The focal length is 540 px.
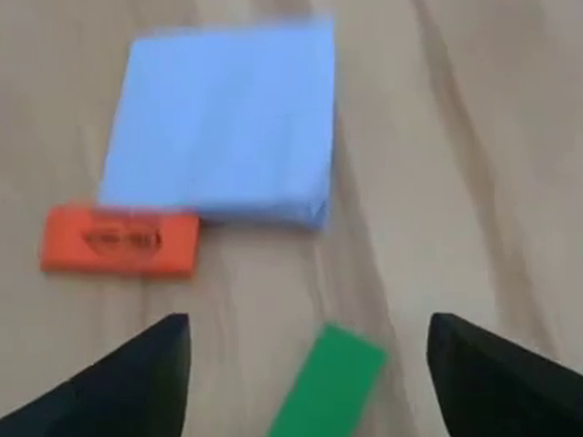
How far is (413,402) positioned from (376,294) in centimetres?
3.3

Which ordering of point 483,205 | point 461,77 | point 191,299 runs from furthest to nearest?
point 461,77 → point 483,205 → point 191,299

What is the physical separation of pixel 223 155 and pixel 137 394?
0.117 meters

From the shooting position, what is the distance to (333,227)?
0.178 metres

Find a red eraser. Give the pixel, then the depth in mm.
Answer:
(121, 242), 165 mm

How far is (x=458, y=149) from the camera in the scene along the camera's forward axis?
19.5cm

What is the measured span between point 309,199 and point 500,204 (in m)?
0.066

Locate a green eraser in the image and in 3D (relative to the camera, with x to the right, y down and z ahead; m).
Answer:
[316,414], at (0.007, 0.053, 0.146)

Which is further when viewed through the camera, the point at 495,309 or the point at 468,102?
the point at 468,102

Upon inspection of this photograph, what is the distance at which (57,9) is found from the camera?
0.699ft

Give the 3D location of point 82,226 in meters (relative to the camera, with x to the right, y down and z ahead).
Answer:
(-0.066, 0.002, 0.167)

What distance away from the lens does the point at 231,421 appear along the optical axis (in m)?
0.148

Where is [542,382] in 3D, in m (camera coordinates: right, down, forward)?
(0.034, 0.023, 0.076)

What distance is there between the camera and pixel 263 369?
0.509ft

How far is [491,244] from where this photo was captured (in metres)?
0.179

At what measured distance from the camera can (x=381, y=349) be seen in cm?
16.0

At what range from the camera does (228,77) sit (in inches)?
7.67

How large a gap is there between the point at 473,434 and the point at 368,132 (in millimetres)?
125

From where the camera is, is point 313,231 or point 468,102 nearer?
point 313,231
